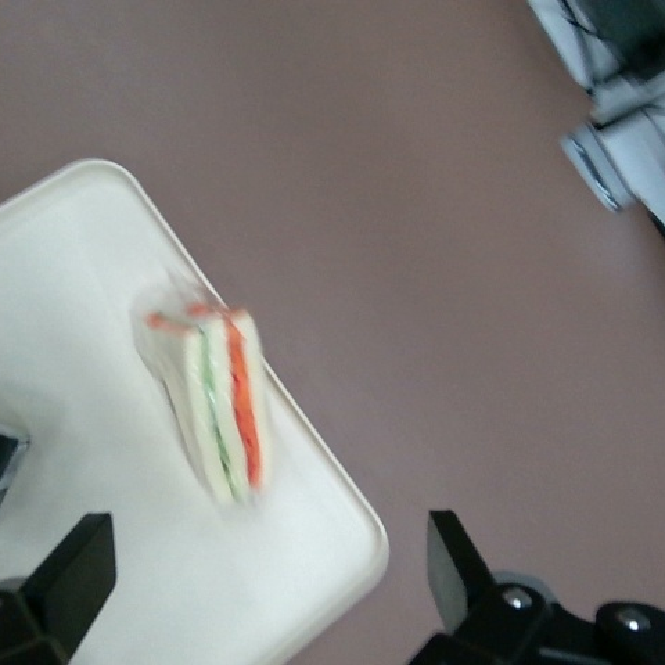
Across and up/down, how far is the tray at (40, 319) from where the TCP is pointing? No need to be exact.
The offset is 18 cm left and 3 cm up.
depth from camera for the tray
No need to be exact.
38 cm from the camera.
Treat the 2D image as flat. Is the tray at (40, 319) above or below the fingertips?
The tray at (40, 319) appears above the fingertips in the 2D image.
